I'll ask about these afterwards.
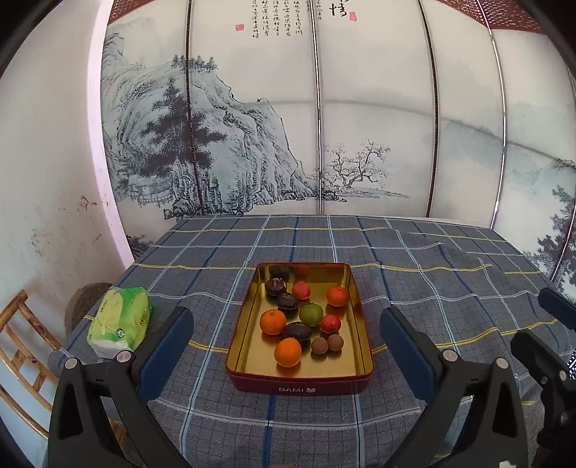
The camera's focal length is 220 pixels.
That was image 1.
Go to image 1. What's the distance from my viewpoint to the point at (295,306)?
Roughly 363 millimetres
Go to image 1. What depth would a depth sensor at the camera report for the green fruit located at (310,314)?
Roughly 328 millimetres
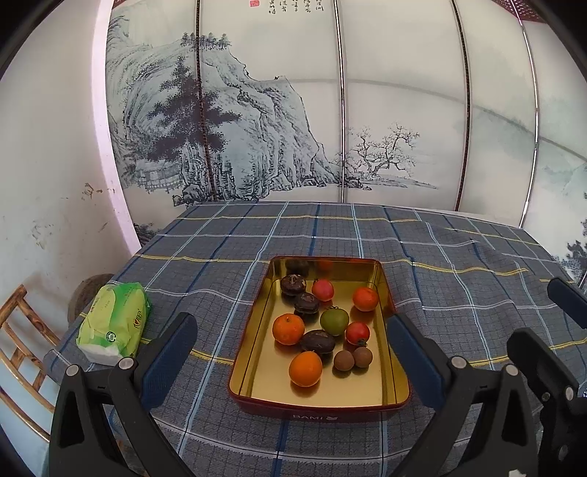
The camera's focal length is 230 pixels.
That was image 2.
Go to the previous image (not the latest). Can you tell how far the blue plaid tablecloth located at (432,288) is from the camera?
Roughly 389 millimetres
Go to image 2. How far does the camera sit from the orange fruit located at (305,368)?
Roughly 213 millimetres
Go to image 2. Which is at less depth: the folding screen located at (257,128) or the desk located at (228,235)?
The desk
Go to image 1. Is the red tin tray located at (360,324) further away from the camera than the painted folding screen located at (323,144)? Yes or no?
No
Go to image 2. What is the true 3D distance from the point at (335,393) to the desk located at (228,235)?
Roughly 441 millimetres
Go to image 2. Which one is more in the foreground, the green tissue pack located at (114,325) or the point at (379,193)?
The green tissue pack located at (114,325)
